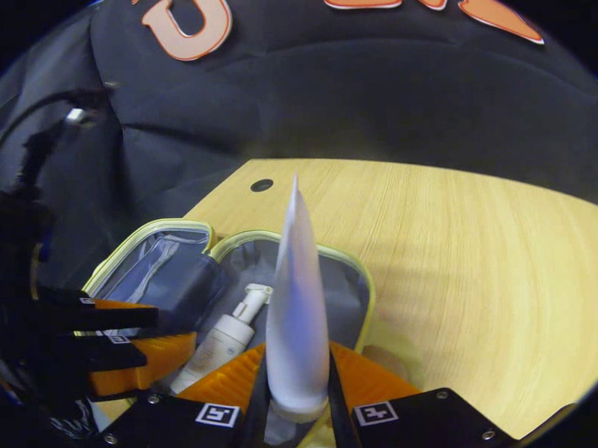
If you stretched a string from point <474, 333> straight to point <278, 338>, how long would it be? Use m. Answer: 0.250 metres
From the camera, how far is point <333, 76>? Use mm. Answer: 338 millimetres
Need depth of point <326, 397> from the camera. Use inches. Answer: 3.5 inches
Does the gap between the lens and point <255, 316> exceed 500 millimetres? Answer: no
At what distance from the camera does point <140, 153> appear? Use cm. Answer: 59.7 centimetres
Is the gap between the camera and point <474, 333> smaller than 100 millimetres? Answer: no
